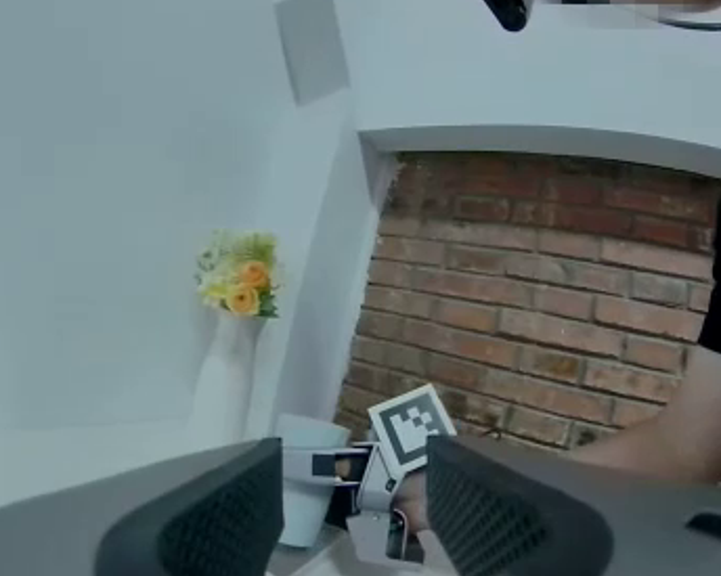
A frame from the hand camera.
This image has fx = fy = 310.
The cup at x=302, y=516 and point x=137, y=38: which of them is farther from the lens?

Point x=137, y=38, I'd say.

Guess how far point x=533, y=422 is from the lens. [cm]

49.7 cm from the camera.

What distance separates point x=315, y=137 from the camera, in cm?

The depth is 59.9 cm.

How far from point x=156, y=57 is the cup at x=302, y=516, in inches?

Around 24.9 in, point to point.

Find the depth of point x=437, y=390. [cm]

Approximately 58.3 cm.

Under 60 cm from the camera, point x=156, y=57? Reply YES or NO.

YES

